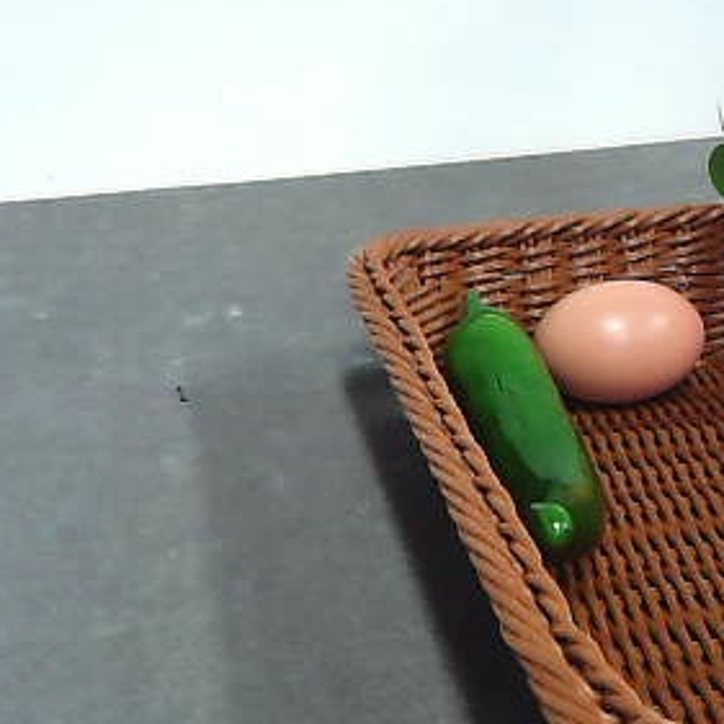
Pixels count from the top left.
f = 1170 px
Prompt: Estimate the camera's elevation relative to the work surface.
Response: approx. 214 mm

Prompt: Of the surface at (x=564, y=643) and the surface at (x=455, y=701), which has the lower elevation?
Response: the surface at (x=455, y=701)

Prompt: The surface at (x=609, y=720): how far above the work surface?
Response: approx. 66 mm

